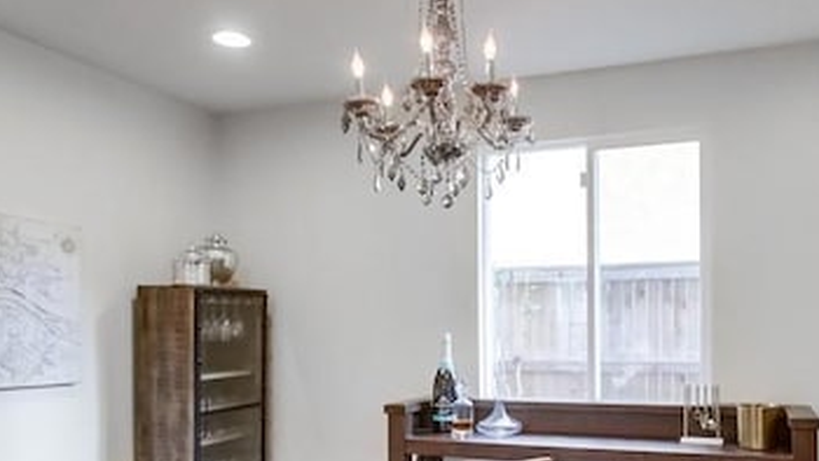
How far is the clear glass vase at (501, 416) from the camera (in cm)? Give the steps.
Edge pixels: (475, 425), (522, 425)
True span ≈ 23.6 cm
Span in the image = 522 - 475 = 47 px
Focal length ≈ 750 px
Distance from the camera = focal length · true span / span in the image = 750 · 23.6 / 47 = 376.6 cm
